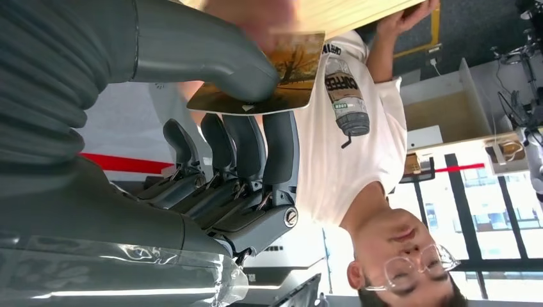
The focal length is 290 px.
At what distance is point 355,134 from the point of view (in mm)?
614

